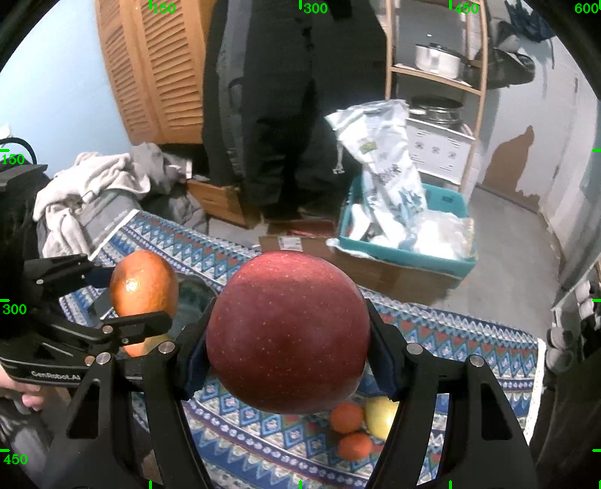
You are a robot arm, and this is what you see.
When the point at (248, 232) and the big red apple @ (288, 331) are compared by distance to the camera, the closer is the big red apple @ (288, 331).
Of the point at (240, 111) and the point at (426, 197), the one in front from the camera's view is the point at (240, 111).
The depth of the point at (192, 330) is 8 cm.
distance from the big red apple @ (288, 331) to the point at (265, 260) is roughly 3 cm
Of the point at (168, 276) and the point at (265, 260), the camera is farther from the point at (168, 276).
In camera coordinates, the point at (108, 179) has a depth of 53 cm.
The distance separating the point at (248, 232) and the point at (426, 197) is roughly 75 cm.
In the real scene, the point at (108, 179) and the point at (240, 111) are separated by 45 cm, point to point.
